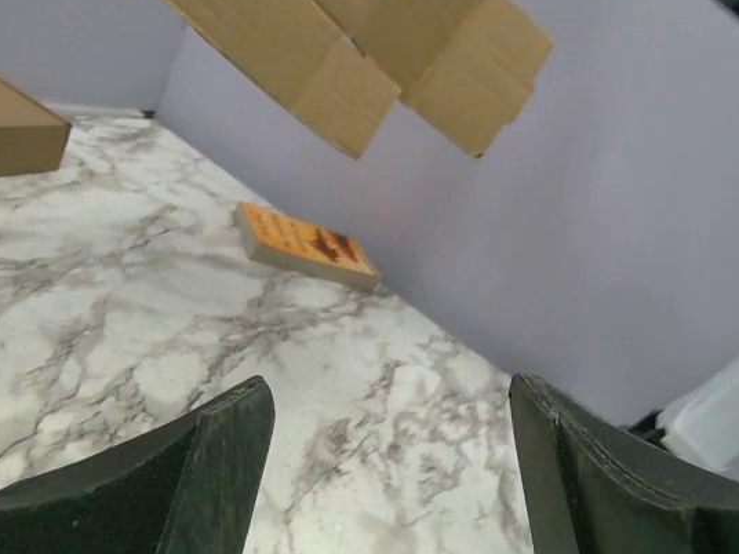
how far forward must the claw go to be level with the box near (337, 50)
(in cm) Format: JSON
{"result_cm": 18.5}

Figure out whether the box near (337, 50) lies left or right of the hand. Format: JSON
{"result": "left"}

